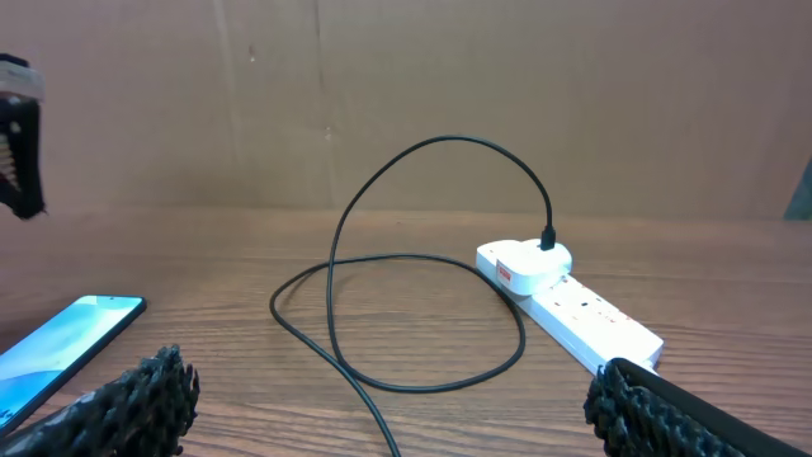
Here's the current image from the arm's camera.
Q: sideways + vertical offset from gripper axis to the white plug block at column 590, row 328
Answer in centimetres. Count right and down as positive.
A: (15.6, 14.8)
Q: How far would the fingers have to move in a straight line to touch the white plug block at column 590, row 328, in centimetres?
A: 29.7
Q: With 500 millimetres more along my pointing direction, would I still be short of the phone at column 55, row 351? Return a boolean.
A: false
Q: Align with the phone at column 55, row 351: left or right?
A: left
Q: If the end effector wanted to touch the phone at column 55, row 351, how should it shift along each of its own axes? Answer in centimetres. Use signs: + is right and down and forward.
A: (-30.3, 17.4, 20.3)
